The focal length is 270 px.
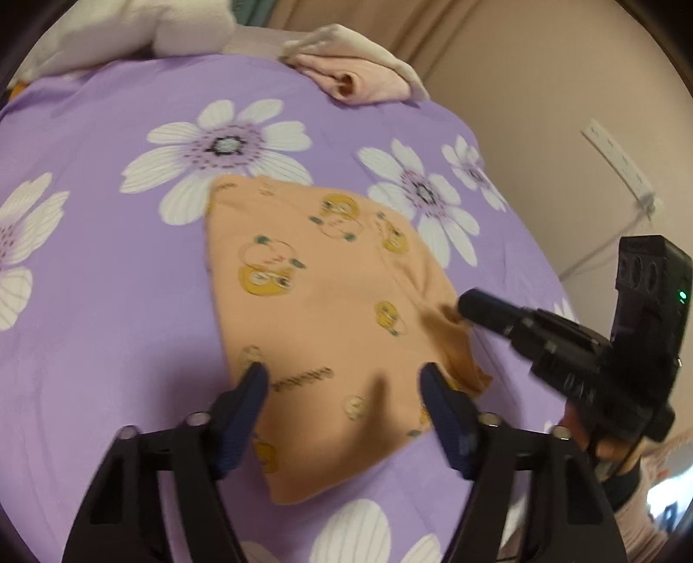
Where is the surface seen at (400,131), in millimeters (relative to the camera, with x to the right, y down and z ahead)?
(107, -322, 438)

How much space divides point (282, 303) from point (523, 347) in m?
0.144

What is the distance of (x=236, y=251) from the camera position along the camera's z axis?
16.3cm

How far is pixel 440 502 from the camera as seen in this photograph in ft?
0.503

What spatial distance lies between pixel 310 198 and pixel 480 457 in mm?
217

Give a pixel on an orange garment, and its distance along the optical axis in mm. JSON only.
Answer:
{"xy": [320, 312], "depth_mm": 169}

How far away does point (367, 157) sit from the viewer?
35.4 centimetres

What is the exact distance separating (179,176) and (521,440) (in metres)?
0.321

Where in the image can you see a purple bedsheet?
(108, 267)

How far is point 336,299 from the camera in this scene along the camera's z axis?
0.180 meters

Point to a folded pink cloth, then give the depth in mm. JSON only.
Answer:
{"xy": [367, 85], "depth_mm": 354}

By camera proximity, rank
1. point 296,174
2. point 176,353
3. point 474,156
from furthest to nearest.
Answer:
1. point 474,156
2. point 296,174
3. point 176,353

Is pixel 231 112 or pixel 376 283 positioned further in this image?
pixel 231 112

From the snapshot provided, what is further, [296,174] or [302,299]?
[296,174]

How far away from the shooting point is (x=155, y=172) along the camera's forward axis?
8.10 inches

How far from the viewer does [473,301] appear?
0.158 metres

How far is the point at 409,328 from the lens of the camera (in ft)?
0.639

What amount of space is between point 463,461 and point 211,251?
18.1 cm

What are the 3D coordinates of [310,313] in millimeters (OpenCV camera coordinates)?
(-22, 10, 165)

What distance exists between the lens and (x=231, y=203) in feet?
0.589
